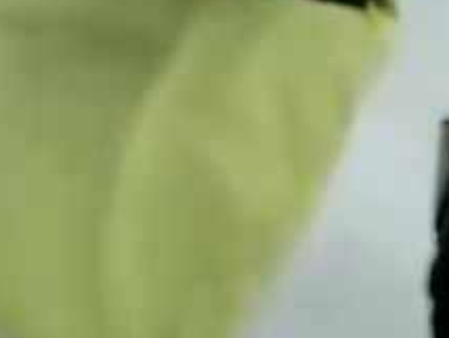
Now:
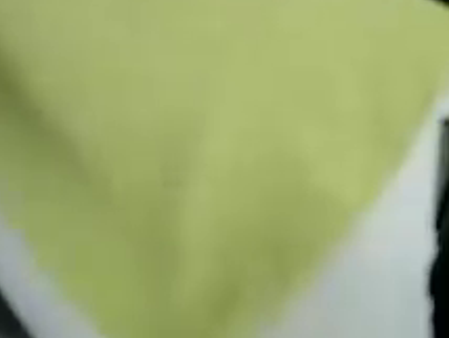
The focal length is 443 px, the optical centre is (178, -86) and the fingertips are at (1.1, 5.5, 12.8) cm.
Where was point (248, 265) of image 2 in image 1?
[185, 291]
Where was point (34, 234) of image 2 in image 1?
out of view
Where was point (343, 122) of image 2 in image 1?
[261, 142]
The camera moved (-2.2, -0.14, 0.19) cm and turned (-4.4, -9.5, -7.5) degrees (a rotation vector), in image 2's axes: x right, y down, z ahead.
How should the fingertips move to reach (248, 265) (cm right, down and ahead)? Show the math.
Same point in image 1: (185, 291)
Lens distortion: too large to triangulate
Estimated depth ≈ 13.5 cm
Right of the camera ≈ 2.8 cm
Down from the camera ≈ 14.1 cm
Offset = (right, down, depth) - fingertips = (2.8, 14.1, 13.5) - (1.1, 5.5, 12.8) = (1.7, 8.6, 0.7) cm
Is that point where the fingertips would close? no
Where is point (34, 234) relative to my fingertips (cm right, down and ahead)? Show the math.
Same point in image 1: out of view, so can't triangulate
Estimated depth ≈ 15.8 cm
Right of the camera ≈ -6.7 cm
Down from the camera ≈ 14.8 cm
Offset = (right, down, depth) - fingertips = (-6.7, 14.8, 15.8) - (1.1, 5.5, 12.8) = (-7.8, 9.3, 3.0) cm
Is that point where the fingertips would close? no
